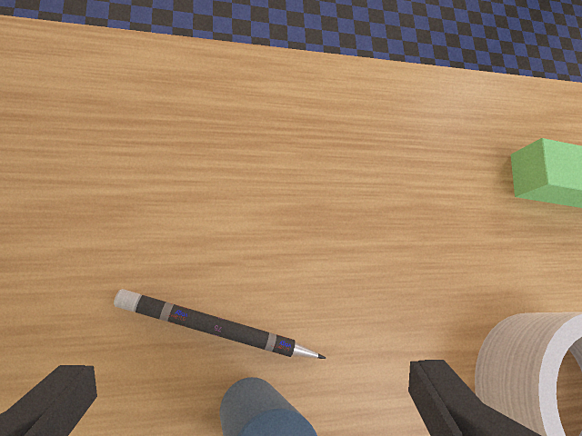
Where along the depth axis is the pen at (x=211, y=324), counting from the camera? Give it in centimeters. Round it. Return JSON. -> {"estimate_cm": 20}
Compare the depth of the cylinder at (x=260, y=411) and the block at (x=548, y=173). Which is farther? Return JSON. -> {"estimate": "block"}
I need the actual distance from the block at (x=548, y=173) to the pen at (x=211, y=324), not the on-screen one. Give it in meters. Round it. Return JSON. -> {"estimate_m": 0.24}
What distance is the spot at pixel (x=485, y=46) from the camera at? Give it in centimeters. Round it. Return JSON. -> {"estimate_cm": 139}
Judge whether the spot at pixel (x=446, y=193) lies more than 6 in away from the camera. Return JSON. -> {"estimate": true}
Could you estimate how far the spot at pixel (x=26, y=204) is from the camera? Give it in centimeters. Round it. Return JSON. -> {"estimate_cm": 20}
